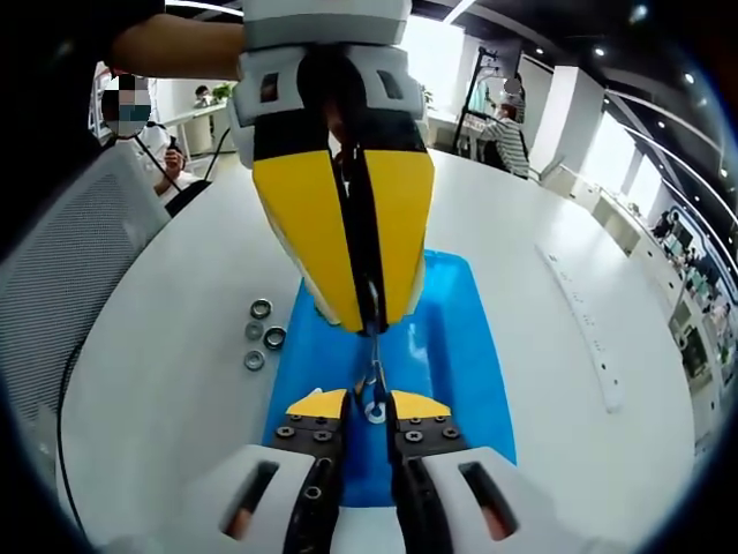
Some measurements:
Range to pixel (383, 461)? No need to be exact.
12 centimeters
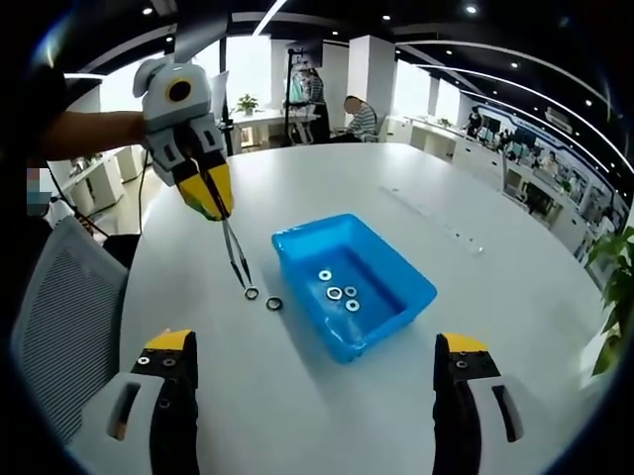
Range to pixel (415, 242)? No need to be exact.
33 centimeters
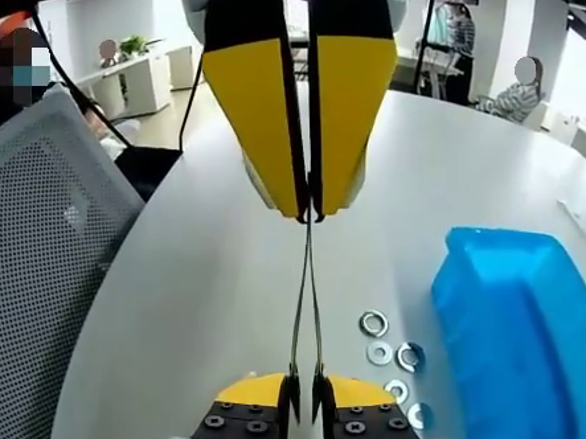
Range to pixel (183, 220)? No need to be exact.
24 centimeters
